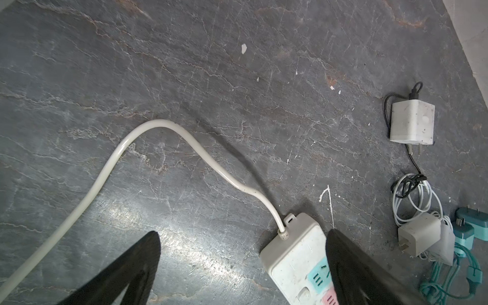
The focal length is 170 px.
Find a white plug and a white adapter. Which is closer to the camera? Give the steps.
White plug: at (419, 233), depth ~ 27.7 cm
White adapter: at (412, 112), depth ~ 24.5 cm
Depths: 24.5 < 27.7
Closer: white adapter
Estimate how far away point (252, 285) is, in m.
0.21
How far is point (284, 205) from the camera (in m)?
0.22
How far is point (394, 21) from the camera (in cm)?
26.2
